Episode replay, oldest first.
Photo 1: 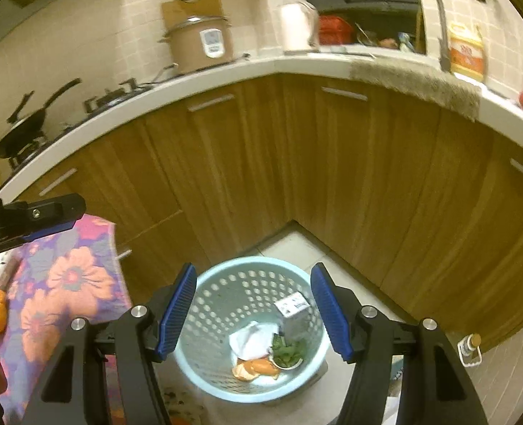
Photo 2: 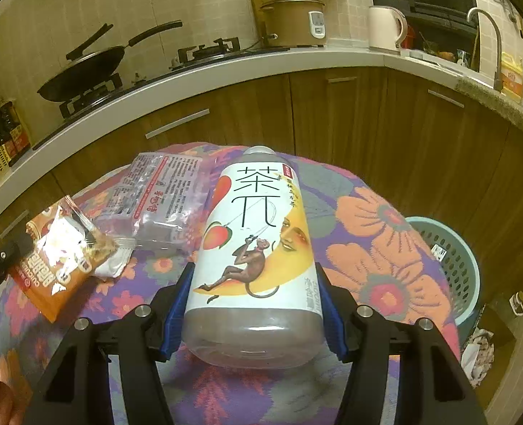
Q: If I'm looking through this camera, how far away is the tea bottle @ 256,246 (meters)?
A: 0.099 m
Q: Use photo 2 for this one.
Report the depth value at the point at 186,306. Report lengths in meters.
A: 0.084 m
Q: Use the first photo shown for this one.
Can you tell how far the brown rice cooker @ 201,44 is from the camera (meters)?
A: 0.639 m
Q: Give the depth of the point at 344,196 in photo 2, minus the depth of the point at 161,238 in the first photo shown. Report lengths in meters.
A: -0.494 m
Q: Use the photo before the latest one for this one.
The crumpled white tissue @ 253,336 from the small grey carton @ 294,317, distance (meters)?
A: 0.205 m
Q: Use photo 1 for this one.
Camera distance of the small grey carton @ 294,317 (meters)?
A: 0.370 m
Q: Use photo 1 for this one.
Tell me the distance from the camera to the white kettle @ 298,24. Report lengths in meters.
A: 0.622 m
